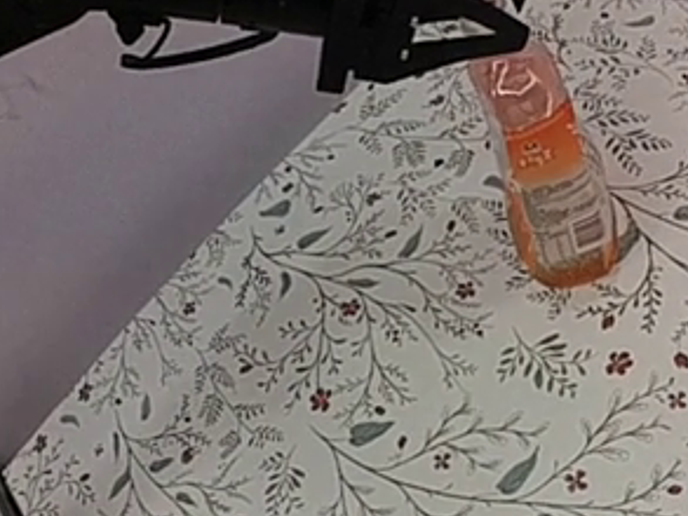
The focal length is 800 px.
Is the distance from the camera to the spot at <585, 184> greater than the distance to the spot at <76, 423>?
(A) Yes
(B) No
(B) No
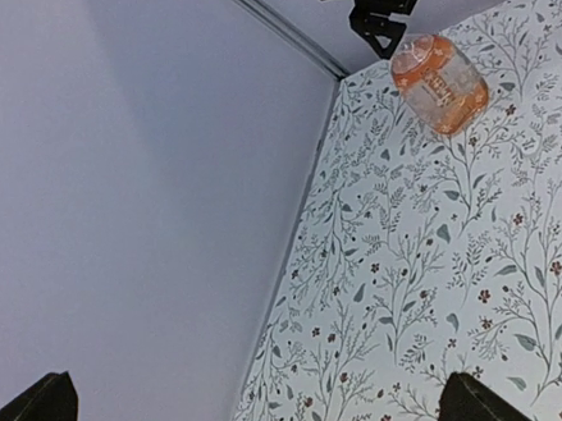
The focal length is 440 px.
Is the distance from the camera to the spot at <5, 177> greater than the distance to the spot at <252, 238>?
(A) Yes
(B) No
(B) No
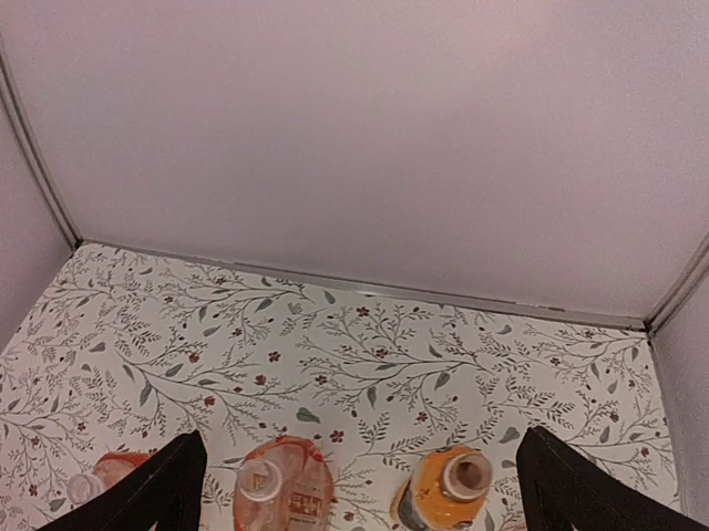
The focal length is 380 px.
Is the distance from the camera to the spot at <94, 120> greater than the distance to the spot at <30, 225>?
(A) No
(B) Yes
(A) No
